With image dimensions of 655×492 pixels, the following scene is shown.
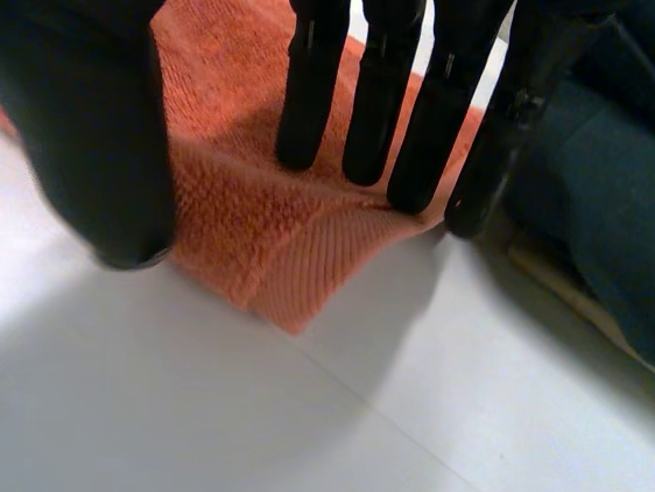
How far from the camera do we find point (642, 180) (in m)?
0.143

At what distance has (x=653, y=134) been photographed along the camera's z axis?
0.493 feet

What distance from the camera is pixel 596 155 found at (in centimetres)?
15.0

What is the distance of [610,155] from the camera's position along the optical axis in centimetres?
14.9
